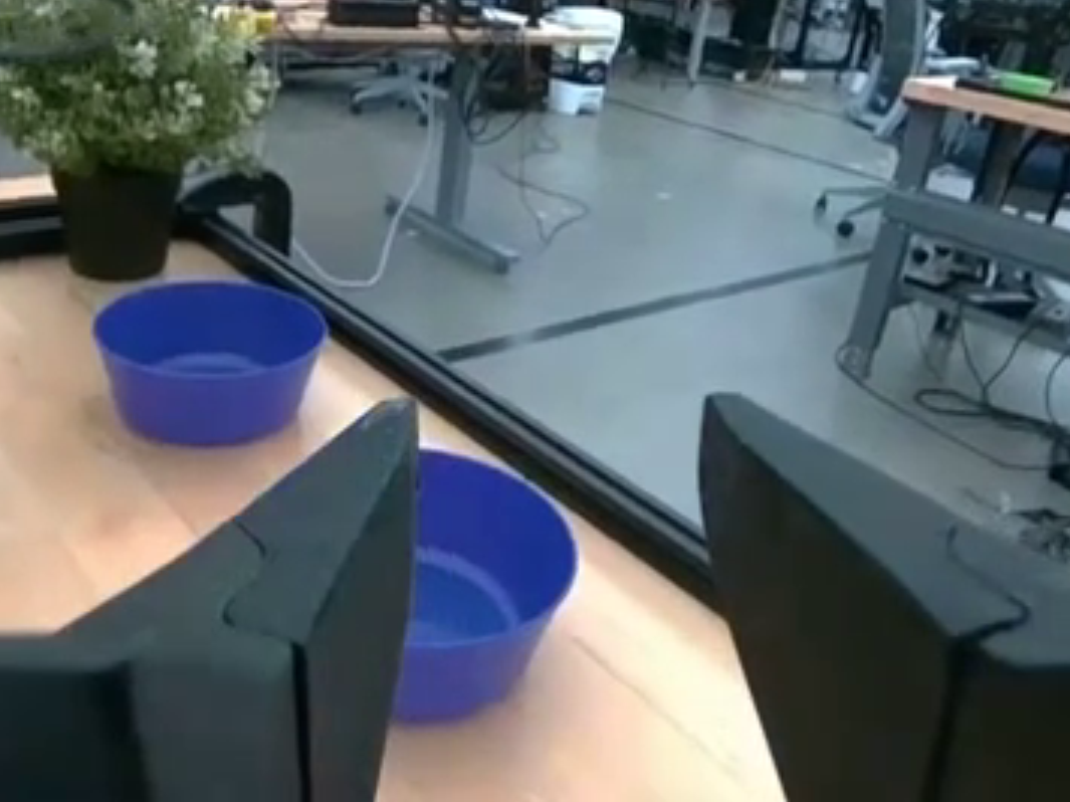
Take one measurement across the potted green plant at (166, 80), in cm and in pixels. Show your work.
Real span ≈ 15.6 cm
Endpoints: (33, 156), (254, 31)
Span in the image = √((254 - 33)² + (156 - 31)²) = 254 px
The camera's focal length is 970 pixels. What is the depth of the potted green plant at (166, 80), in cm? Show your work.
Depth = focal length · real span / span in the image = 970 · 15.6 / 254 = 59.6 cm
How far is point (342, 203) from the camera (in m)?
3.707
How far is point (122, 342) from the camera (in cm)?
52.5
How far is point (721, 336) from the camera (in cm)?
291.5
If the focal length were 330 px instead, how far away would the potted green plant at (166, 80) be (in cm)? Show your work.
Depth = focal length · real span / span in the image = 330 · 15.6 / 254 = 20.3 cm
